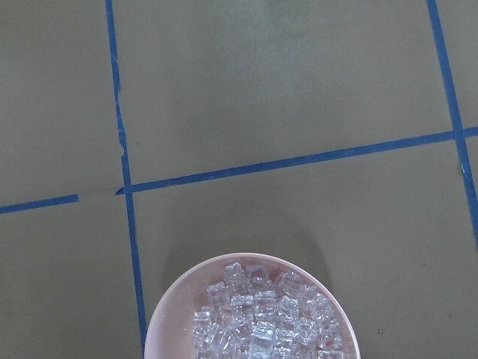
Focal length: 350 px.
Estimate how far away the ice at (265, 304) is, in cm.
36.2
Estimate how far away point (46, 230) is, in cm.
47.1
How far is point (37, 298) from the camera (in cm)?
46.7
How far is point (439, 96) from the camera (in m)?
0.399
